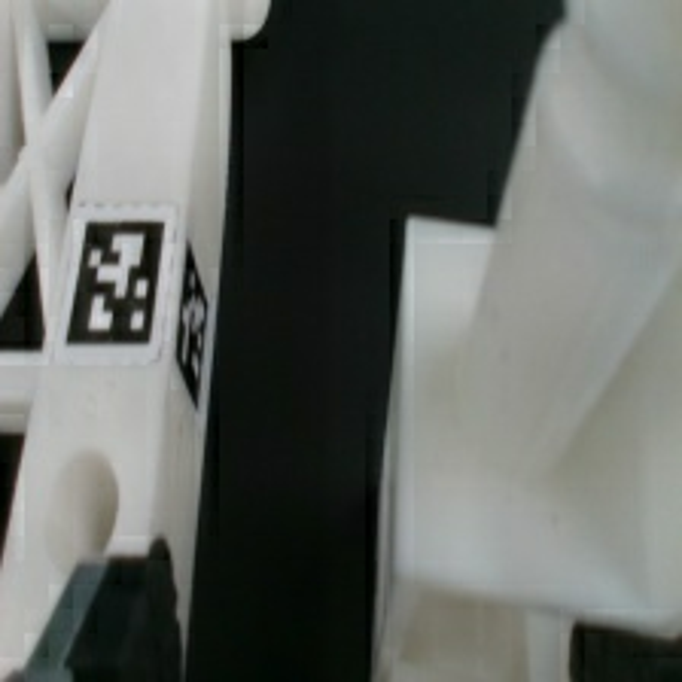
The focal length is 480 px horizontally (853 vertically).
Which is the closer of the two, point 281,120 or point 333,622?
point 333,622

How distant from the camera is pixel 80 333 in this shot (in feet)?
0.37

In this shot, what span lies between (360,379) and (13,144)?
0.12 metres

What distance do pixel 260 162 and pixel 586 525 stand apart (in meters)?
0.13

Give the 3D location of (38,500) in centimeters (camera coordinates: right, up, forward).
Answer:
(-6.5, -2.0, 10.2)

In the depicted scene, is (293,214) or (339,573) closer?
(339,573)

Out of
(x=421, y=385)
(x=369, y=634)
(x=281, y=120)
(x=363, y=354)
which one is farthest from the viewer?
(x=281, y=120)

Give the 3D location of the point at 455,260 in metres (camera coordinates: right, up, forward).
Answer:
(0.016, 0.006, 0.071)

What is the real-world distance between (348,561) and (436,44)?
11.2 centimetres

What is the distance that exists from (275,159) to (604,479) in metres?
0.13

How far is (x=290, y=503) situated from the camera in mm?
131

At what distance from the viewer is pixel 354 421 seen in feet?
0.45

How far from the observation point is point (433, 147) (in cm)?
16.5

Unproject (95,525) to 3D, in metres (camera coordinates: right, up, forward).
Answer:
(-0.058, -0.025, 0.112)

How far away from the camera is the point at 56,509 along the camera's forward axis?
0.338 feet

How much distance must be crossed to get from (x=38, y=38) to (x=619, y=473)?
0.18 metres

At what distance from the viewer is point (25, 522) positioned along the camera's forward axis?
10.1cm

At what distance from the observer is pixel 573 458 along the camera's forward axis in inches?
2.43

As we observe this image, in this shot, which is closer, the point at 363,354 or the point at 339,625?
the point at 339,625

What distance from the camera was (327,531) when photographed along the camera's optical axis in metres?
0.13

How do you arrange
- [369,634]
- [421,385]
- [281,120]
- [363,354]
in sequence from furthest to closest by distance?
[281,120], [363,354], [369,634], [421,385]

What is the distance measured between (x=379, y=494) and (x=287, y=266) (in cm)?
5.0

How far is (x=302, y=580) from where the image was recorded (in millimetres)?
126
